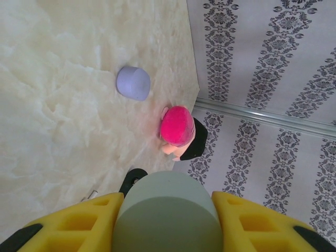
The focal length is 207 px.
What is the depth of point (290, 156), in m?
0.70
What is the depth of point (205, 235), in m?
0.07
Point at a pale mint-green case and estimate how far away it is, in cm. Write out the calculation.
Position in the image: (165, 215)
Opposite edges: (119, 211), (216, 211)
Span in the image = 216 - 119 = 97 px
Actual span ≈ 3.4 cm
Depth = focal length · actual span / span in the image = 207 · 3.4 / 97 = 7.3 cm
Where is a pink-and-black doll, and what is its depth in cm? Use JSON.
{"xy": [181, 132], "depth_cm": 43.4}
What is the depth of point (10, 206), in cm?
17.0
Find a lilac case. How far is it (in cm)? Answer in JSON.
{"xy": [134, 83], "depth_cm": 26.1}
